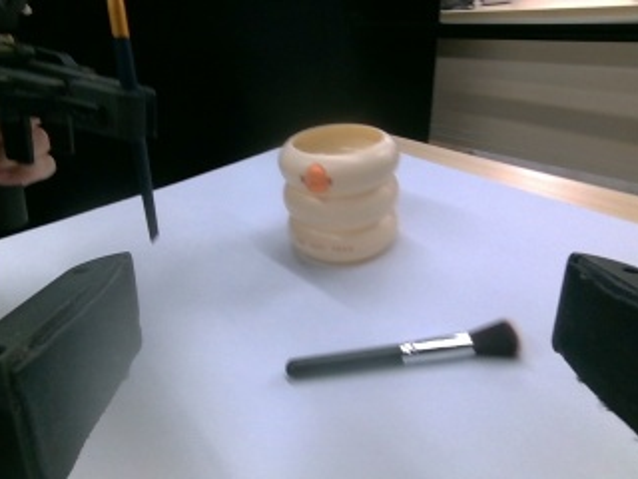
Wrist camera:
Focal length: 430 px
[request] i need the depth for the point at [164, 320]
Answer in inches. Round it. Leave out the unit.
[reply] 13
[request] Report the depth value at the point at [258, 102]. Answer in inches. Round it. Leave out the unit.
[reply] 46
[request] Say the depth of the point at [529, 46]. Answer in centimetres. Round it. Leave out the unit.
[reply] 145
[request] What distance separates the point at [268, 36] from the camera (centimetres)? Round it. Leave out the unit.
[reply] 113
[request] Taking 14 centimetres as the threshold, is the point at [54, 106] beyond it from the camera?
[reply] Yes
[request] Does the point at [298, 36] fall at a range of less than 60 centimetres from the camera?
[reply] No
